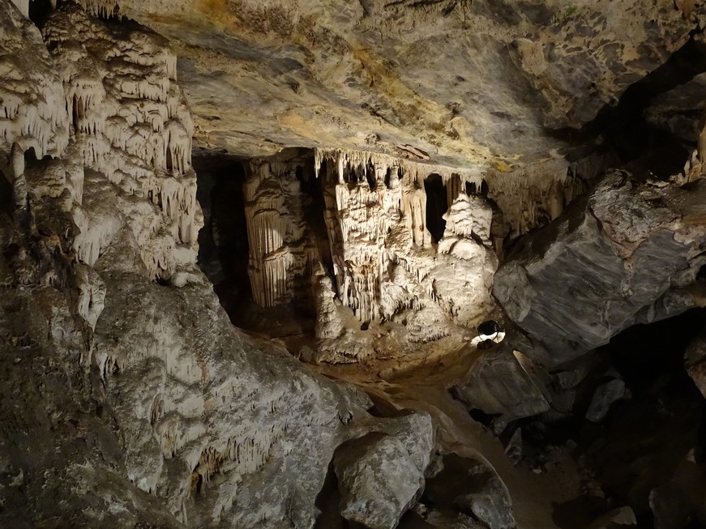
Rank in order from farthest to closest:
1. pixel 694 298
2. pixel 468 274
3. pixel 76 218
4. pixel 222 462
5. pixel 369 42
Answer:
pixel 468 274 > pixel 694 298 > pixel 369 42 > pixel 222 462 > pixel 76 218

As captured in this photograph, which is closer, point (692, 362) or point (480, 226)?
point (692, 362)

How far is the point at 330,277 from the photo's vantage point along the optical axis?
464 inches

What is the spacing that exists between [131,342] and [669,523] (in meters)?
7.07

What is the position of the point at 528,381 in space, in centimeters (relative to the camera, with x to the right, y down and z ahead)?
(289, 193, 971)

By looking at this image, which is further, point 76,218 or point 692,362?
point 692,362

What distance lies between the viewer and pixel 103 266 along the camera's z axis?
524 cm

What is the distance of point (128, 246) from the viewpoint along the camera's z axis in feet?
17.9

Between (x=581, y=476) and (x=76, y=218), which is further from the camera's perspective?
(x=581, y=476)

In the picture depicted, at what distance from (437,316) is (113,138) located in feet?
22.7

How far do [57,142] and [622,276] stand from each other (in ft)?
24.2

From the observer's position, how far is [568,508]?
29.8ft

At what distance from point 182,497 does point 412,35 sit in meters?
5.68

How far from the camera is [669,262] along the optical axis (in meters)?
8.12

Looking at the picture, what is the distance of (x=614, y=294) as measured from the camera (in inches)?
348

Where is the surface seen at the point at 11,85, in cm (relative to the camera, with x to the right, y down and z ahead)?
(-260, -137, 451)

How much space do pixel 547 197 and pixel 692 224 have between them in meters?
3.80

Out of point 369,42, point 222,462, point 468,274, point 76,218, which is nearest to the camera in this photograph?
point 76,218

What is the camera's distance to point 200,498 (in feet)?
18.6

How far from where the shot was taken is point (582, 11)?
6.81m

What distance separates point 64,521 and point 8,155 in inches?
104

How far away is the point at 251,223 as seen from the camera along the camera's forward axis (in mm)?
12486

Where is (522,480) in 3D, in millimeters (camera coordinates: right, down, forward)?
(2770, 3538, 9612)
